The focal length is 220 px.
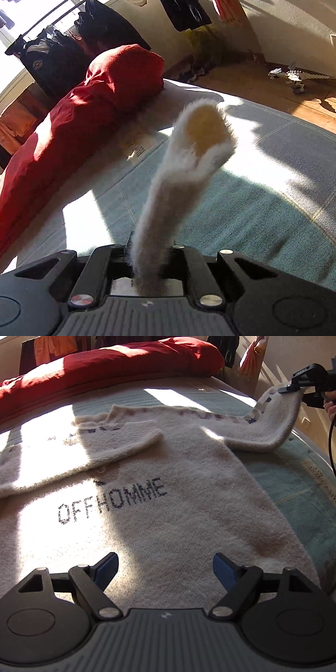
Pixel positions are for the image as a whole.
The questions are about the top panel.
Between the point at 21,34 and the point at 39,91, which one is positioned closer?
the point at 21,34

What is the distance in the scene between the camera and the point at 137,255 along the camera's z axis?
87 mm

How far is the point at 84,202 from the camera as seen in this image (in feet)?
1.612

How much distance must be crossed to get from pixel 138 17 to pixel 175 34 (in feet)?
1.439

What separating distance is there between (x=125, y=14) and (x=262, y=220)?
229.3 centimetres

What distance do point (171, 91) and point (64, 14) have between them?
1.744 m

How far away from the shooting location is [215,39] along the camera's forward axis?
170.5cm

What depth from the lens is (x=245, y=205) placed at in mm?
277

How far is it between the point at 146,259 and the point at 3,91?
2.477m

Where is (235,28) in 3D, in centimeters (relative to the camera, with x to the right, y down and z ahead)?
(55.8, -111.4, 142.3)

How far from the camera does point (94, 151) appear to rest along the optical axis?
65.8cm

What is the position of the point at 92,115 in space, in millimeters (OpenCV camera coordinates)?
(-222, -162, 615)

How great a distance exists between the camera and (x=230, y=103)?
0.484 meters

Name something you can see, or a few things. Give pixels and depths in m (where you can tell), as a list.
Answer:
- rack (62, 17): 1.501 m
- wooden floor (301, 101): 1.061 m
- cuff (193, 160)

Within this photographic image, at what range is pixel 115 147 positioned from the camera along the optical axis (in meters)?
0.599

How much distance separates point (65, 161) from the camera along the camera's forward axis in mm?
630

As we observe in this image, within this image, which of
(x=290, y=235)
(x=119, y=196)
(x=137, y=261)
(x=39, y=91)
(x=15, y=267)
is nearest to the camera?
(x=137, y=261)

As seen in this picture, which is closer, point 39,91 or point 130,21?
point 39,91
